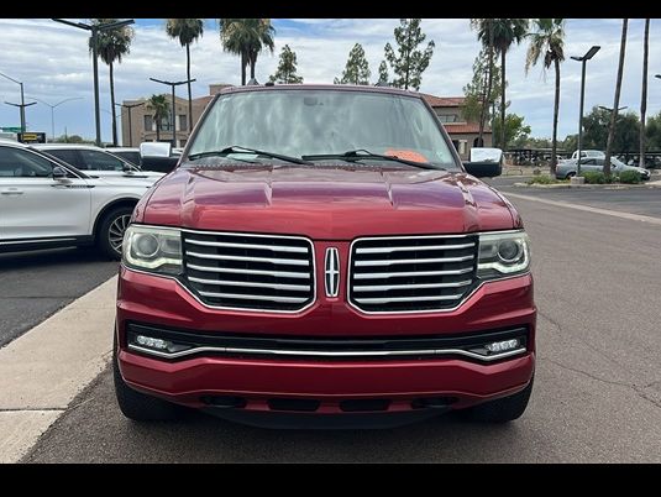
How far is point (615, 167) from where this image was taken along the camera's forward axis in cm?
3434

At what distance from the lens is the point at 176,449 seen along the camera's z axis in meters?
3.07

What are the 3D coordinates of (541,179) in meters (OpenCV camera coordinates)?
(11.47, -3.73, 31.85)

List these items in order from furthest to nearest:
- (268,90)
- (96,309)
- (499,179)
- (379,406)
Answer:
(499,179), (96,309), (268,90), (379,406)

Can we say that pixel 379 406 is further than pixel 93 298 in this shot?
No

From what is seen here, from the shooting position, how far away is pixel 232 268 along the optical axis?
251cm

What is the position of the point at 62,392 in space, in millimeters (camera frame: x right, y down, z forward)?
(-1761, 945, 3778)

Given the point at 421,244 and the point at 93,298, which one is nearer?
the point at 421,244

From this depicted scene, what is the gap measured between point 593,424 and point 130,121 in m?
75.5

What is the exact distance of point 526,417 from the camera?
357 centimetres

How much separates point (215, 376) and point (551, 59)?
41110 millimetres

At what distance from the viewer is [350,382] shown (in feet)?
8.00

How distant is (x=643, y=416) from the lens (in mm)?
3639

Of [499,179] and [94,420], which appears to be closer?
[94,420]

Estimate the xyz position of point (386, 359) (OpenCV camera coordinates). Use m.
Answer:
(0.24, 0.47, 2.49)

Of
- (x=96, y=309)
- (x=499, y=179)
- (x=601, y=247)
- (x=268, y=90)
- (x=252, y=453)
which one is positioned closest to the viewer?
(x=252, y=453)

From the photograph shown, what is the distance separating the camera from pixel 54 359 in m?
4.39

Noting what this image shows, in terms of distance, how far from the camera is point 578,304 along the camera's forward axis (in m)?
6.33

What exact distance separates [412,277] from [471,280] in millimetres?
292

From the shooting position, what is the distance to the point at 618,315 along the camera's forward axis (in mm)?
5919

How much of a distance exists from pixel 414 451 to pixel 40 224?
21.9 ft

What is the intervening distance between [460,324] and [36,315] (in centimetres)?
454

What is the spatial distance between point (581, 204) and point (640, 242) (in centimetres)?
990
